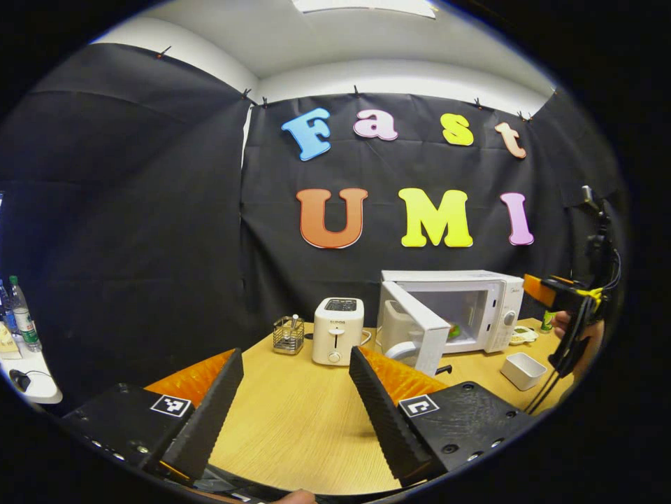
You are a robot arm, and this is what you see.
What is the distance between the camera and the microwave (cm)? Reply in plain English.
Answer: 53.4 cm from the camera.
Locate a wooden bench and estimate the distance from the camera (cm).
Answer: (x=298, y=420), 25.9 cm
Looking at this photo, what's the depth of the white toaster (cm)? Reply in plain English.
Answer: Maybe 45.9 cm.
